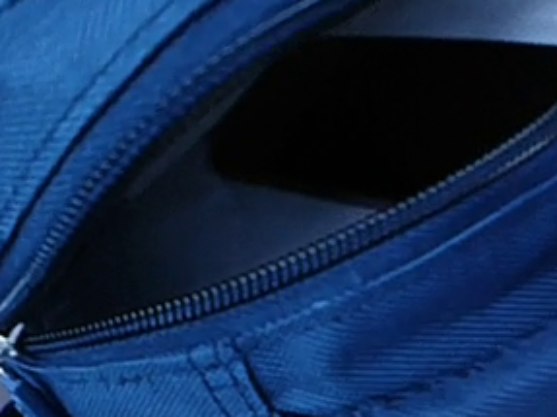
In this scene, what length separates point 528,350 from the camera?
3.73 inches

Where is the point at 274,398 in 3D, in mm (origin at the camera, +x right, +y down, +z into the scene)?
(0, 28, 95)

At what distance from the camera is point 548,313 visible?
0.095 meters

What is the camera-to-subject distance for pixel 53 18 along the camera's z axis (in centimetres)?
8.3

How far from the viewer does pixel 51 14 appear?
0.083 metres

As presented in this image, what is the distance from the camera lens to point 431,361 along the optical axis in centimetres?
9.5

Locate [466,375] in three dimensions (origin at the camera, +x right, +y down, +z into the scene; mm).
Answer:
(29, 25, 96)

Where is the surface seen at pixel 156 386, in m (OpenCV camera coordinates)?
(-0.019, 0.027, 0.097)

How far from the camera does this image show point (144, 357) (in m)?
0.095

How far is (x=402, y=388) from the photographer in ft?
0.316

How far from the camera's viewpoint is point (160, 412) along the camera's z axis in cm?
9.9

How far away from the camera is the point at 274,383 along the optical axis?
3.69 inches
